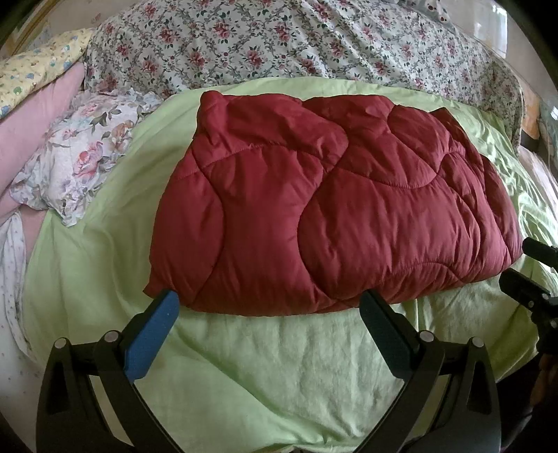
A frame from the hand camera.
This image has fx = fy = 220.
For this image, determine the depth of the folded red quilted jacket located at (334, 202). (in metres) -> 0.173 metres, roughly.
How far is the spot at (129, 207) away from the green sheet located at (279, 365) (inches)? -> approx 13.0 inches
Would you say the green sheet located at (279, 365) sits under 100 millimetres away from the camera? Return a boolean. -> False
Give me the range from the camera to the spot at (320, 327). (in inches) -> The spot at (320, 327) sits about 8.0 inches away.
